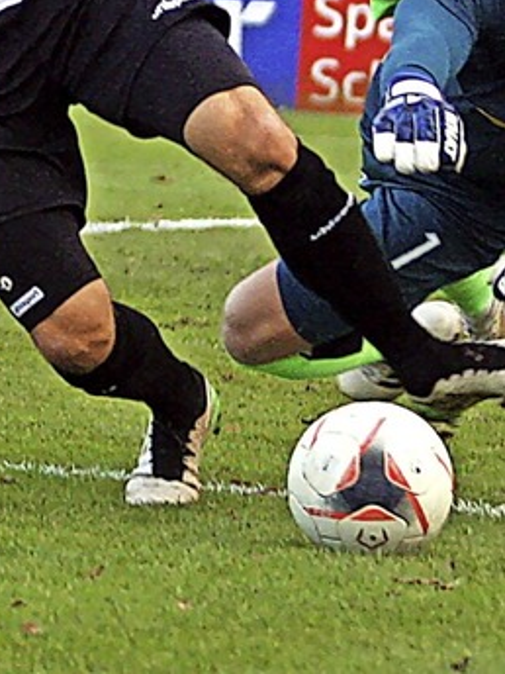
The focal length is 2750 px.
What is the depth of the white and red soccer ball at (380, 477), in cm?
524.6
